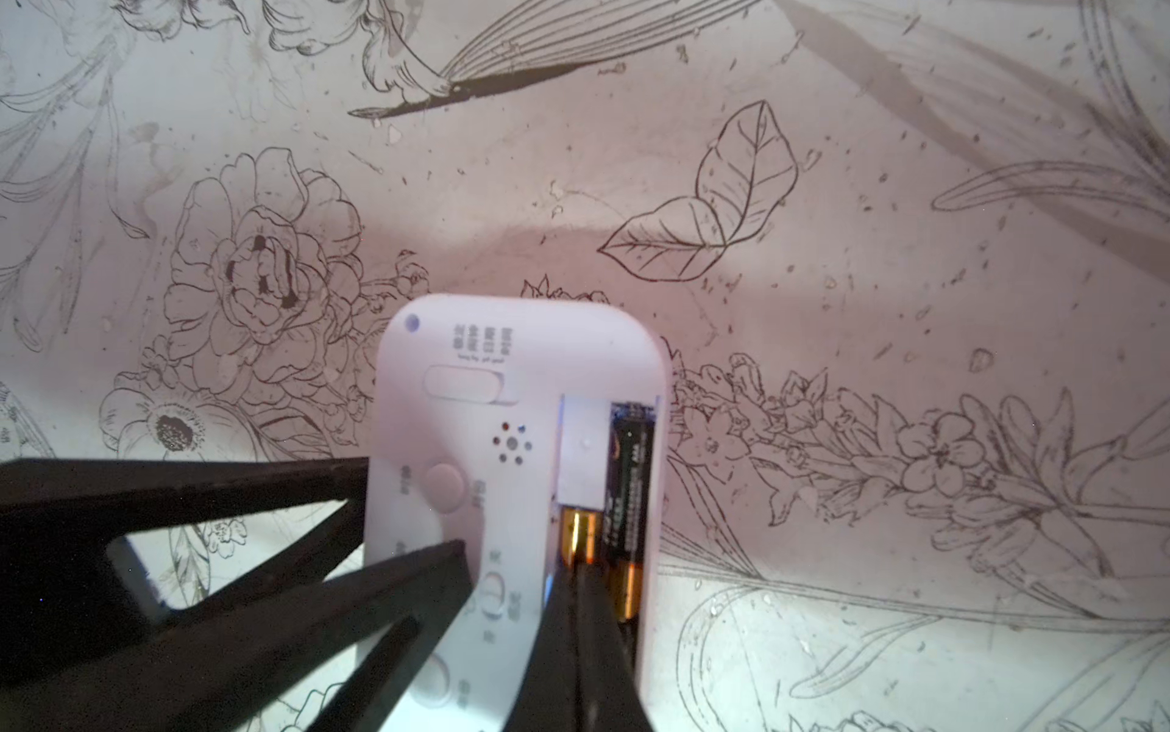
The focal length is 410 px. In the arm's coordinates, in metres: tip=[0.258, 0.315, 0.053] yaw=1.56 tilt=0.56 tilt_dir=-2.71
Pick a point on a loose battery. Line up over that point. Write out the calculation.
Loose battery: at (578, 529)
Spot straight below the gripper: (611, 525)
Gap right in the image ≈ 0.000 m
Gap up in the image ≈ 0.014 m
Image right, in the arm's axes = (cos(yaw), sin(yaw)) = (cos(1.56), sin(1.56)) = (0.011, 1.000)
Image up, in the arm's axes = (-sin(yaw), cos(yaw)) = (-1.000, 0.011)
Move = gap right · image right + gap up · image up = 0.000 · (0.011, 1.000) + 0.014 · (-1.000, 0.011) = (-0.014, 0.000) m
New position = tip + move = (0.258, 0.315) + (-0.014, 0.000) = (0.244, 0.315) m
Length of the move = √((-0.014)² + 0.000²) = 0.014 m
Lined up before the move (within 0.02 m)? 0.014 < 0.02, so yes
